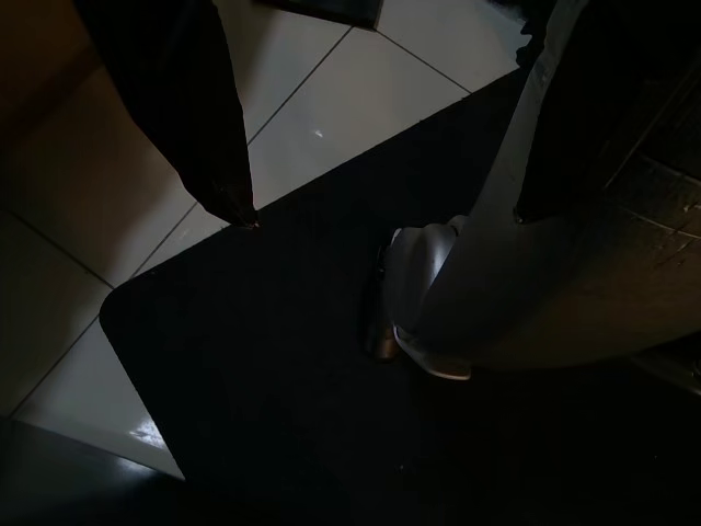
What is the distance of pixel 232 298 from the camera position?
612mm

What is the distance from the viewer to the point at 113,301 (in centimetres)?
59.6

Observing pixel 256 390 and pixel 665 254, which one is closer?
pixel 665 254

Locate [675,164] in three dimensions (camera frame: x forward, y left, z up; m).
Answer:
(0.084, -0.063, 0.020)

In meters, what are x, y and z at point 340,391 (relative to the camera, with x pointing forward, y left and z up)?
(0.595, 0.014, -0.166)

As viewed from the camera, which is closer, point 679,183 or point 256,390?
point 679,183

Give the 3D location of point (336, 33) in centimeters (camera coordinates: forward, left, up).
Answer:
(72.3, 2.3, 39.5)

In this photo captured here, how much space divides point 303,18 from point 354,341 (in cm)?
53.9

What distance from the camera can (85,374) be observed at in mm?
569

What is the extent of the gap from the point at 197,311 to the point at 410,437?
13.41 inches

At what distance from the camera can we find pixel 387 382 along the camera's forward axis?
0.605 metres

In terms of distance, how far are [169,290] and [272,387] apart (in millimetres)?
197

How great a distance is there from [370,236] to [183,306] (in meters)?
0.284

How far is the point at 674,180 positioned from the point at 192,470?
0.613 m

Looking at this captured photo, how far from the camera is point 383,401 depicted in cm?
59.8

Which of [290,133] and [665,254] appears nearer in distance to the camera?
[665,254]

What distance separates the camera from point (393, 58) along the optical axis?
2.369 feet

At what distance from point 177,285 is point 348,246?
9.77 inches

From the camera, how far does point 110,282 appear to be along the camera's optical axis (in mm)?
606

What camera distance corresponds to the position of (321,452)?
58.1 centimetres

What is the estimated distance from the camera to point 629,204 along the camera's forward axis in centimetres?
9.7
